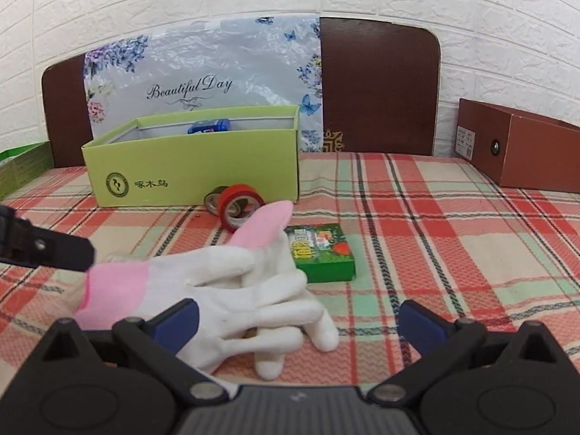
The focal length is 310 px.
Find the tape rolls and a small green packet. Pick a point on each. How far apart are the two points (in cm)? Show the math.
Tape rolls: at (236, 204), depth ≈ 29.9 cm
Small green packet: at (324, 250), depth ≈ 24.8 cm
Difference in the image plane ≈ 9.0 cm
Depth difference = 29.9 - 24.8 = 5.1 cm
Distance = √(difference in the image plane² + depth difference²) = √(9.0² + 5.1²) = 10.3 cm
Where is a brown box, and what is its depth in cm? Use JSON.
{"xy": [536, 150], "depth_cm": 35.2}
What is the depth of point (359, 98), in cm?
50.0
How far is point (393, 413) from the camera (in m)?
0.05
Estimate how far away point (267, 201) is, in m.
0.36
